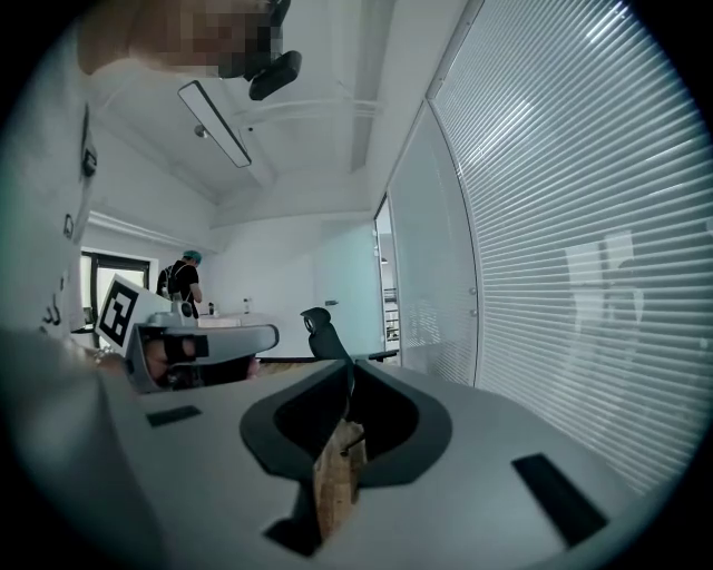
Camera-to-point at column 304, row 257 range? About 2.74 m
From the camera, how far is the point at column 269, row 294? About 2.66 m
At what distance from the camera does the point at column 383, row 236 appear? About 2.92 m
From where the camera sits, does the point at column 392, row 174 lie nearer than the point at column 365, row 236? Yes
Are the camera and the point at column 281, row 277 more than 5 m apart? No
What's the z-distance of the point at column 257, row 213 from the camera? About 2.75 m
